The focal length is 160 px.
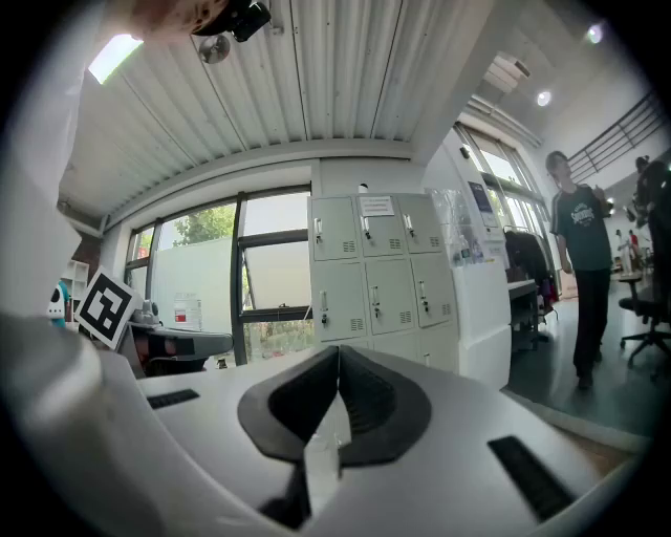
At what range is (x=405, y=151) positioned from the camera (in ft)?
5.048

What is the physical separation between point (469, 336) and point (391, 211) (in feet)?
3.158

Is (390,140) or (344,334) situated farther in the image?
(390,140)

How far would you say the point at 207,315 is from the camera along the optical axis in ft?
4.869

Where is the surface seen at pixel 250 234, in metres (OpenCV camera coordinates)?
(-1.047, -0.410, 1.723)

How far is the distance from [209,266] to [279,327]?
112.7 centimetres

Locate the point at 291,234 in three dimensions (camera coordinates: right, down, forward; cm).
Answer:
(-50.3, -37.7, 167.4)

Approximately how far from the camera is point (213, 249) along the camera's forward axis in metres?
1.639

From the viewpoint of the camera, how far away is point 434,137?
1.239 m

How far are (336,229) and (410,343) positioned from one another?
2.682 ft

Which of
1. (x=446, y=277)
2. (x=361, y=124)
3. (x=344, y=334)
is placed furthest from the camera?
(x=361, y=124)

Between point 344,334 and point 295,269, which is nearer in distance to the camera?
point 344,334

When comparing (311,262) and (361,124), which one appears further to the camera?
(361,124)

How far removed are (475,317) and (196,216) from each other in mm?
3211

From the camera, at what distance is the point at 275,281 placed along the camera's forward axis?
5.477 ft

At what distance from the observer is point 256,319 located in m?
1.510

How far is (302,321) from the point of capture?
1586mm

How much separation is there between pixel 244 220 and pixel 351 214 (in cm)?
148.0

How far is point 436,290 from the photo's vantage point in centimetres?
89.6

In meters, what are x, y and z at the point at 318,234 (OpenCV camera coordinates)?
(-0.120, -0.209, 0.942)

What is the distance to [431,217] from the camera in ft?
3.269

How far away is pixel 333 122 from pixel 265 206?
125.1 cm

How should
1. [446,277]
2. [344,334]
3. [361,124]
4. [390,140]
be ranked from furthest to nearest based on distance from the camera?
1. [390,140]
2. [361,124]
3. [446,277]
4. [344,334]
